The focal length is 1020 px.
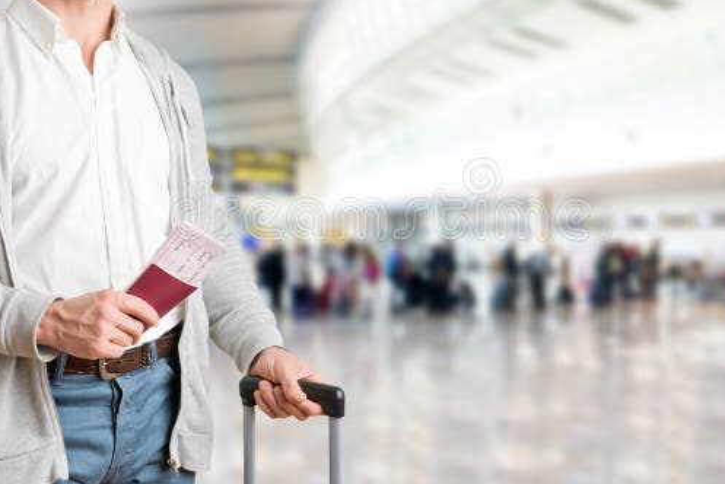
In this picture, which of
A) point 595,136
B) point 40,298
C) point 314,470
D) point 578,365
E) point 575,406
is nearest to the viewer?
point 40,298

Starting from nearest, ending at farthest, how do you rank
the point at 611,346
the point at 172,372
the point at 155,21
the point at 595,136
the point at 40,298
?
1. the point at 40,298
2. the point at 172,372
3. the point at 611,346
4. the point at 155,21
5. the point at 595,136

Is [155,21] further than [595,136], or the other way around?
[595,136]

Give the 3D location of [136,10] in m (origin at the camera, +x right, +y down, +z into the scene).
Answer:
(-4.48, -4.58, 20.14)

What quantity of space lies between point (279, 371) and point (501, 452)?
6.16m

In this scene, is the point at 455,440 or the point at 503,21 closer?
the point at 455,440

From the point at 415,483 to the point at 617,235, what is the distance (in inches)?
1225

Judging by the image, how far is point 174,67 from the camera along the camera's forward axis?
8.05 feet

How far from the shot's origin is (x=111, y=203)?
2.12 m

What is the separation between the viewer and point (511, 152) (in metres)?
34.0

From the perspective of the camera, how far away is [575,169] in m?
31.0

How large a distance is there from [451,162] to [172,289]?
115ft

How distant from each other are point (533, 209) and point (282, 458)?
102 feet

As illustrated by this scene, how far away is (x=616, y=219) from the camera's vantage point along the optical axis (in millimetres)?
37221

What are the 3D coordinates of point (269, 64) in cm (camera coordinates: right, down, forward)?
(-240, -457, 2616)

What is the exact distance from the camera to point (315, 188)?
111 feet

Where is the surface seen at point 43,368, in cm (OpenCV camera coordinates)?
(-62, 24, 201)

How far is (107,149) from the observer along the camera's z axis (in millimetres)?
2140

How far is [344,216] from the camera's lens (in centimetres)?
3431

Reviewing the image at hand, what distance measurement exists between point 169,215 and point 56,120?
33 cm

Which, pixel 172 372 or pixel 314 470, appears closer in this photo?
pixel 172 372

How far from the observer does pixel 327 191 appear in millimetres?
38881

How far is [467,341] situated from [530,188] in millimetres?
20074
